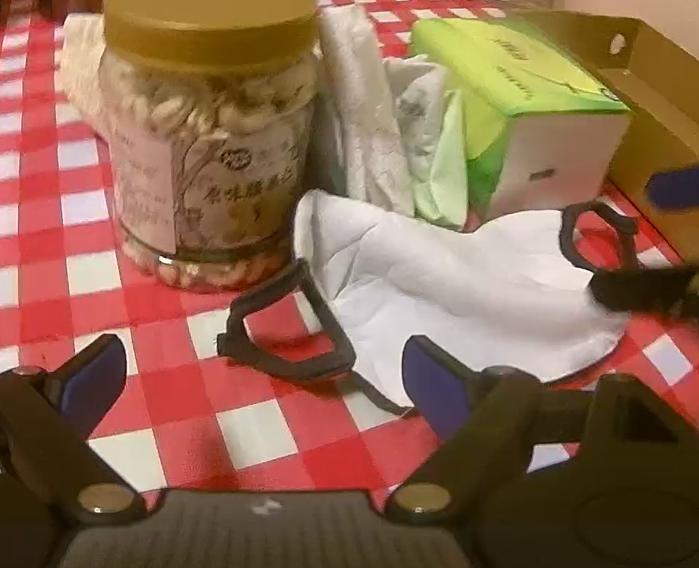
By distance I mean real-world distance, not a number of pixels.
**Question:** The point at x=254, y=97 from the point at x=231, y=178, distance? Roughly is fine. Tell me briefly.
**Answer:** Straight line: 4 cm.

**Question:** what is distance of the point at x=208, y=92 to the camera
Roughly is fine. Tell me briefly.
**Answer:** About 19 cm from the camera.

**Question:** Nearer to camera: the point at x=653, y=494, or the point at x=463, y=209? Answer in a sentence.
**Answer:** The point at x=653, y=494 is in front.

